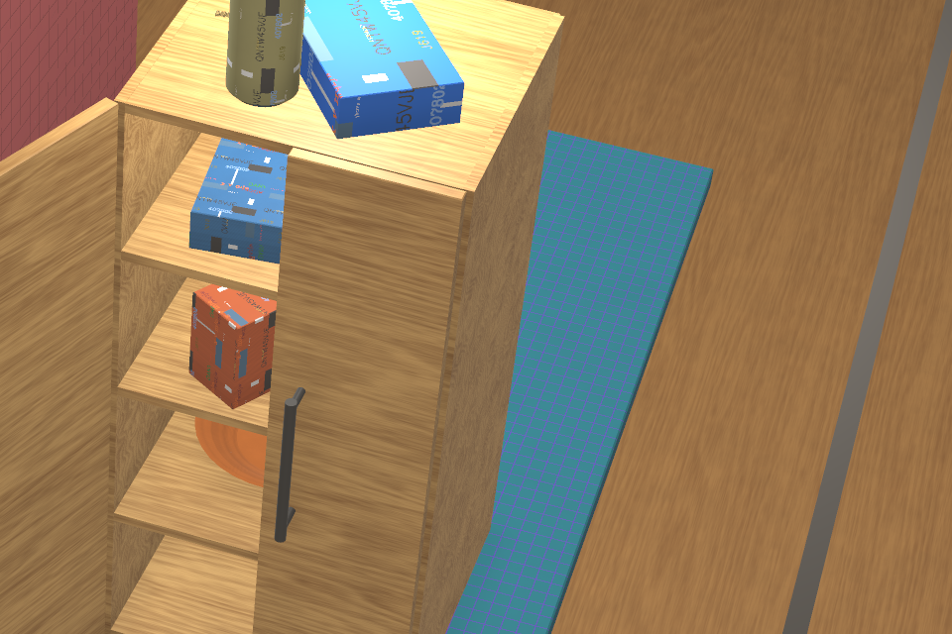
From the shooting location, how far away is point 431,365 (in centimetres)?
238.1

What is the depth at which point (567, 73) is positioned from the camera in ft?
16.547

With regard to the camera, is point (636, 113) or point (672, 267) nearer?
point (672, 267)

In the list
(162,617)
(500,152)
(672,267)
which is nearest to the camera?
(500,152)

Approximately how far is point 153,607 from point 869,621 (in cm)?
153.4

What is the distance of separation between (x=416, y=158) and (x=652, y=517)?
1.883m

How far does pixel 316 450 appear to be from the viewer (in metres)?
2.479

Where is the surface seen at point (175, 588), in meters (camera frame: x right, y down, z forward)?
(-0.306, 0.277, 2.775)

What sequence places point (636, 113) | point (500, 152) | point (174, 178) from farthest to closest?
point (636, 113) → point (174, 178) → point (500, 152)

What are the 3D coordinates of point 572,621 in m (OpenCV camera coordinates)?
(0.139, 0.439, 3.920)

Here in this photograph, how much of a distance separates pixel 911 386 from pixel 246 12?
2.352m

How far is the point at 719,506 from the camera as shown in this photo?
4147mm

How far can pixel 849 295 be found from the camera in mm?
4598

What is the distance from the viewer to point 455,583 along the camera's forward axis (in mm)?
2759

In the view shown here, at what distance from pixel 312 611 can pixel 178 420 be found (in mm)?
265

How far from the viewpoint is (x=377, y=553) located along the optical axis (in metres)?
2.533

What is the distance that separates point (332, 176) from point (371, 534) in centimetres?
39.4

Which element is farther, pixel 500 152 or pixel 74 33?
pixel 74 33

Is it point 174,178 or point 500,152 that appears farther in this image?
point 174,178

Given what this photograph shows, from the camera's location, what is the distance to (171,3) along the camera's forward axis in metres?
5.092

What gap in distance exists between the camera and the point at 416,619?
2590 mm

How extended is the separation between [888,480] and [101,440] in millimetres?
1958

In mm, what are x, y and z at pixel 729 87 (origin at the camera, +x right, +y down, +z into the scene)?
(471, -427, 5063)
